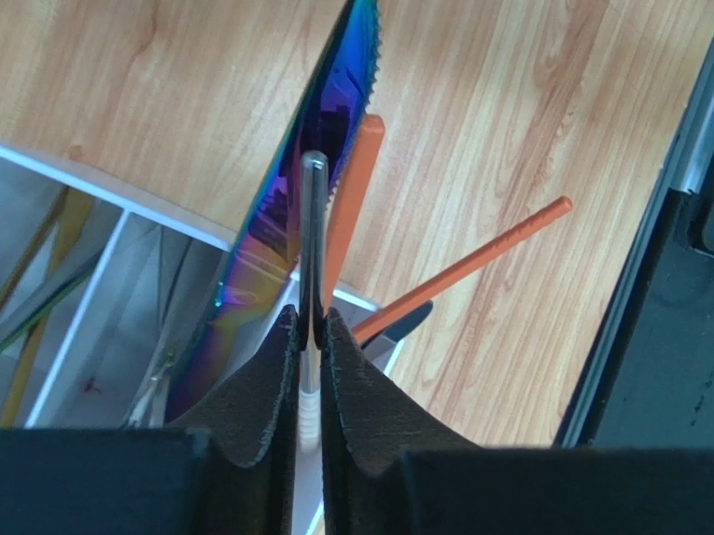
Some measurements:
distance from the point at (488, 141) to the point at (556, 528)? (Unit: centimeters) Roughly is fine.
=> 27 cm
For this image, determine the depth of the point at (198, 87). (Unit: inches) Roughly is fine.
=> 10 in
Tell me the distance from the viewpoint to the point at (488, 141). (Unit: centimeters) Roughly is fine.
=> 29 cm
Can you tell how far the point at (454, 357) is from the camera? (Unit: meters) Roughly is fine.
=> 0.30 m
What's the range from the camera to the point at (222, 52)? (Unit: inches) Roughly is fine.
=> 10 in
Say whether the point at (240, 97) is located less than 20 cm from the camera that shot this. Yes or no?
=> no
